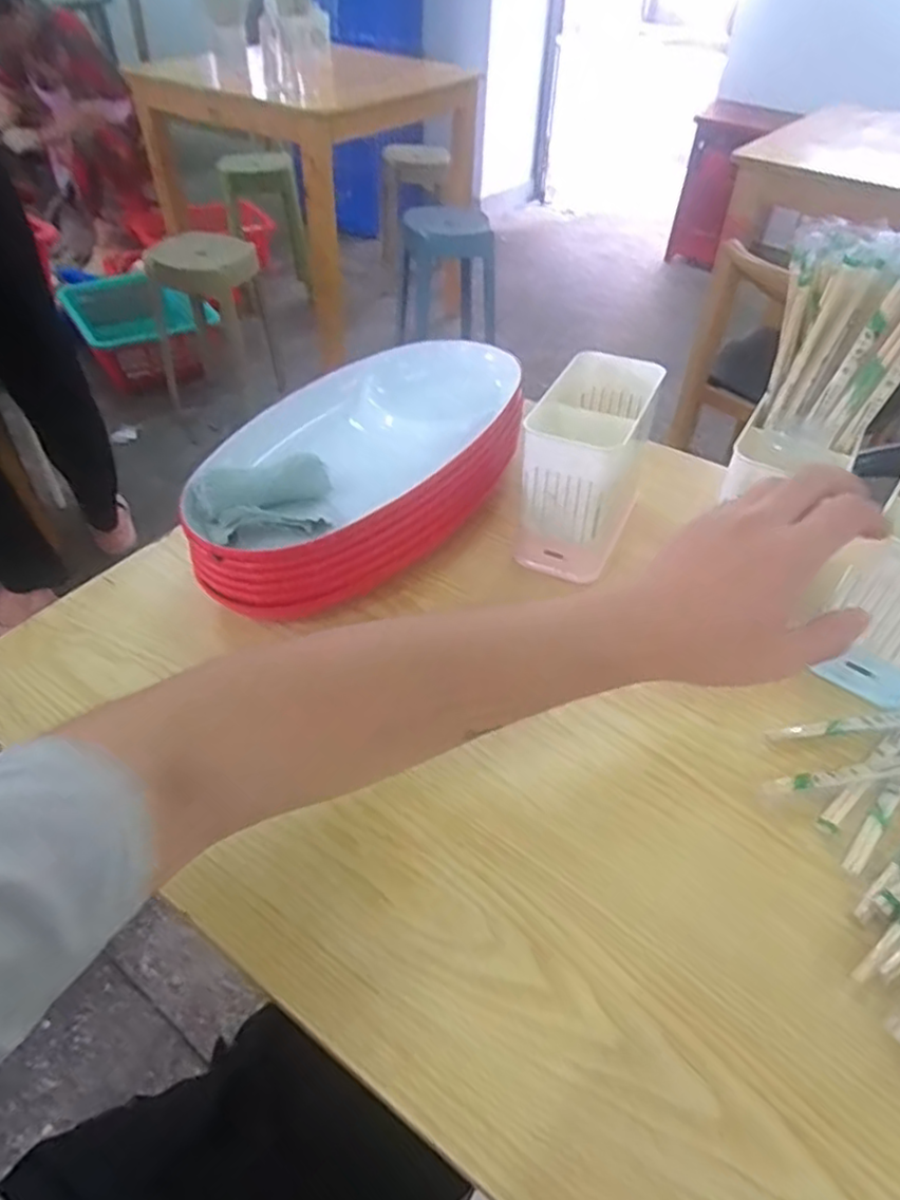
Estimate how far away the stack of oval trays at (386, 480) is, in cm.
58.4
